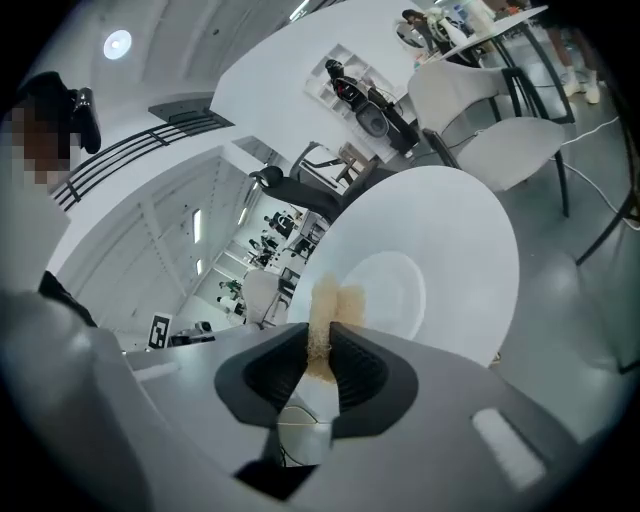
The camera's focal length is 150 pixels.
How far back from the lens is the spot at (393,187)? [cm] approximately 29.9 cm
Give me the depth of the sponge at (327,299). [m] approximately 0.117 m
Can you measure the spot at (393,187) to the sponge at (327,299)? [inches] approximately 11.7 in
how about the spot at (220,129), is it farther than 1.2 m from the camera yes
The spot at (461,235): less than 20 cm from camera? yes
